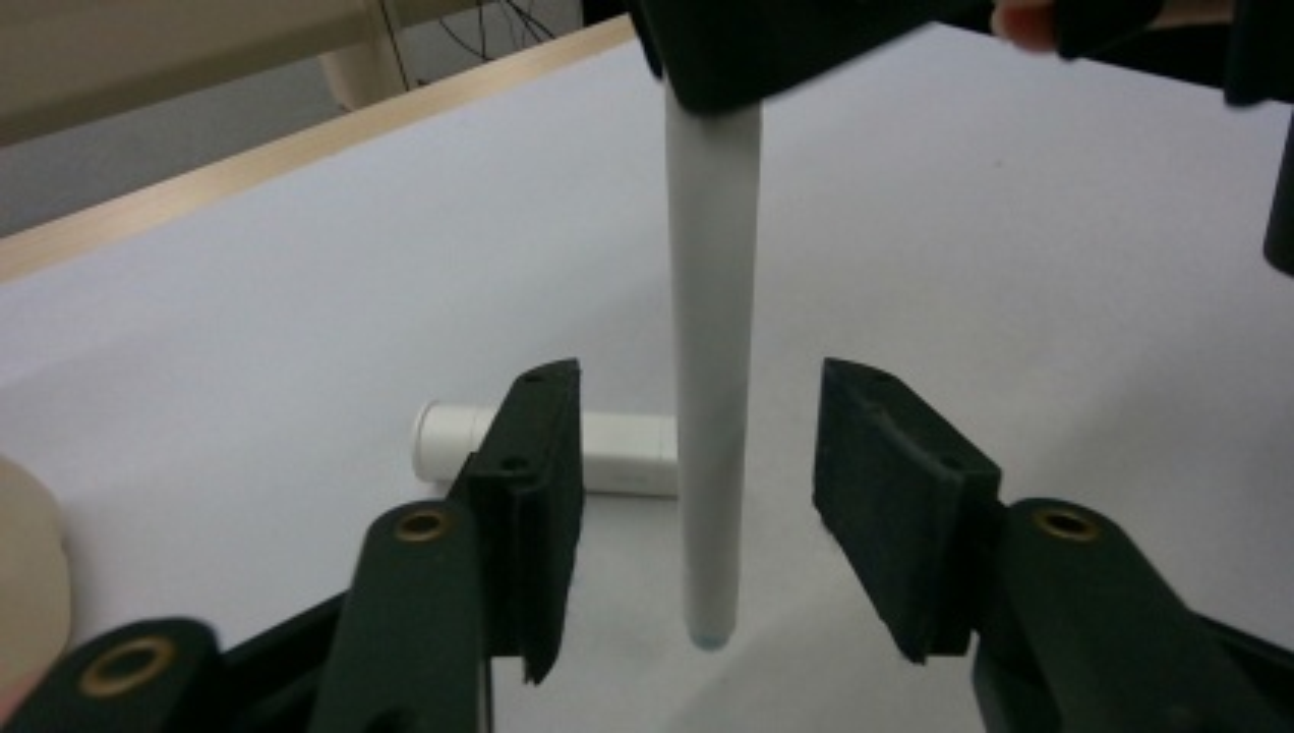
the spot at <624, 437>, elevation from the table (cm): 2.1
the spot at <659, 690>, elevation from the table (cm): 0.0
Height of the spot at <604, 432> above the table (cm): 2.1
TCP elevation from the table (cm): 9.5
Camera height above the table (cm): 18.2
